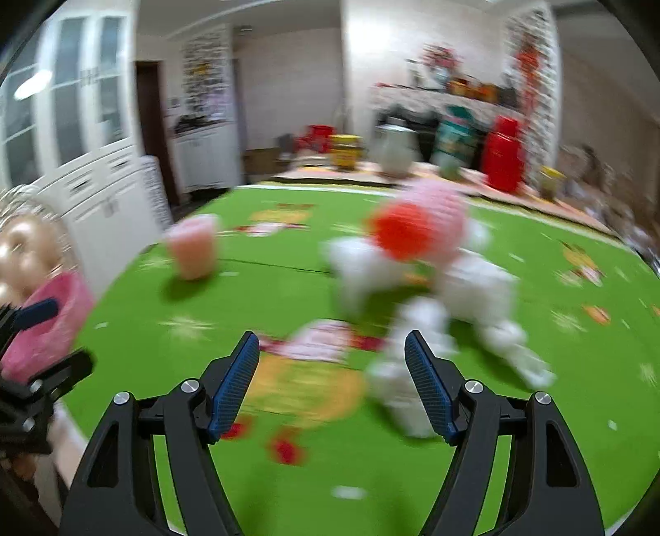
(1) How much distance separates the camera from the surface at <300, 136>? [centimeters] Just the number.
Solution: 350.1
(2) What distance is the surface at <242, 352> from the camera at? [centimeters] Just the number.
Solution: 9.5
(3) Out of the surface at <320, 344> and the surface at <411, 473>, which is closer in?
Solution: surface at <411, 473>
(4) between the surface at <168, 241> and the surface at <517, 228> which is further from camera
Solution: surface at <517, 228>
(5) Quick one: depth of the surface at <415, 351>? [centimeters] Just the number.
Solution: 9.9
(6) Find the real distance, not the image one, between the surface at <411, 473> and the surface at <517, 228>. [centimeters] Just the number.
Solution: 48.6
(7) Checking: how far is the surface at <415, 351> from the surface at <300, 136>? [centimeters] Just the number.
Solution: 404.2
